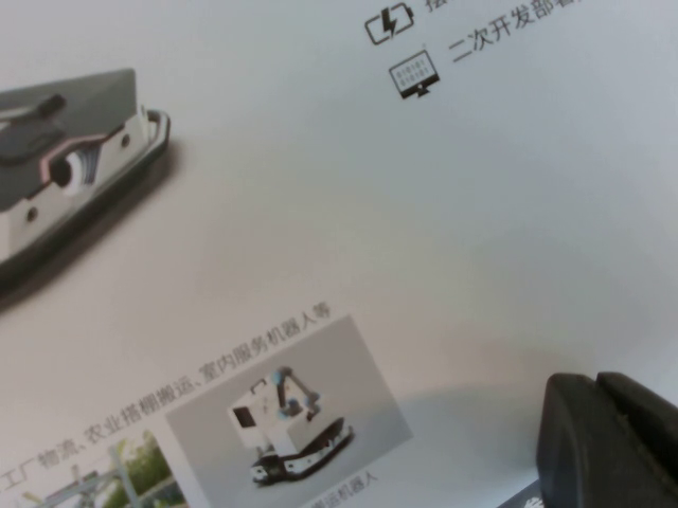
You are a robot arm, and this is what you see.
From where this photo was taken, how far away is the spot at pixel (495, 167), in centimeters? ~12.7 cm
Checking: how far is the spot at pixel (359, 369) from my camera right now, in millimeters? ~121 mm
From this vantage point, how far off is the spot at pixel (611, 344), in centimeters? ~12.7 cm
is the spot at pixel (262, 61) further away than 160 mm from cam nope
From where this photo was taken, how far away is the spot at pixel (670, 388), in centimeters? ~12.7 cm
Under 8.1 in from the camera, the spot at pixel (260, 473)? yep
